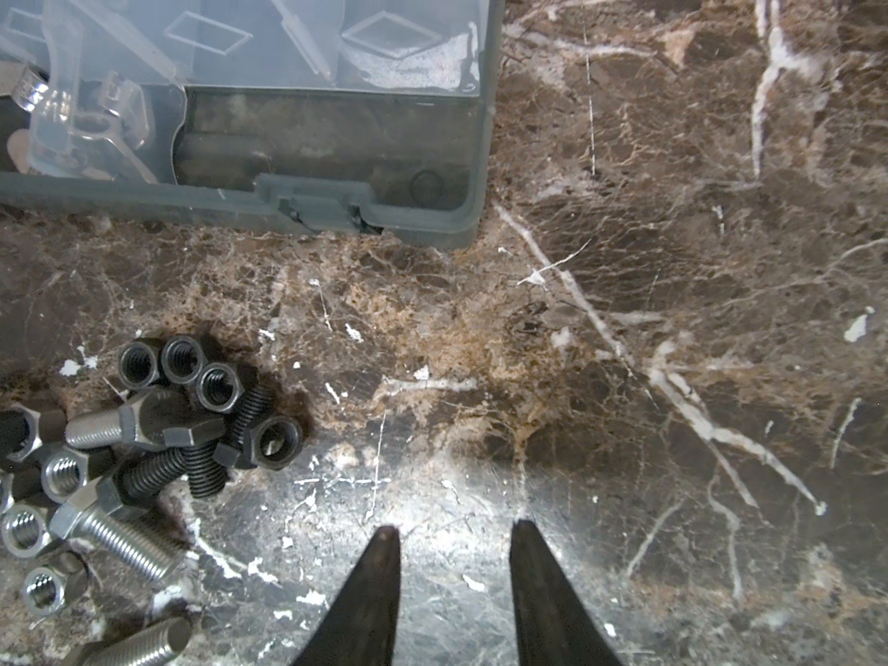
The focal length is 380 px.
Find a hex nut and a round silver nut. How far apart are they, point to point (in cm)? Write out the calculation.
Hex nut: at (55, 584), depth ~ 17.8 cm
Round silver nut: at (29, 539), depth ~ 17.5 cm
Offset across the image ~ 2.3 cm
Depth offset = 17.8 - 17.5 = 0.3 cm
Total distance = sqrt(offset across the image**2 + depth offset**2) = sqrt(2.3**2 + 0.3**2) = 2.3 cm
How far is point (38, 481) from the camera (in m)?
0.182
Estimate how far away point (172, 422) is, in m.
0.166
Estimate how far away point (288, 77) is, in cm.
16.4
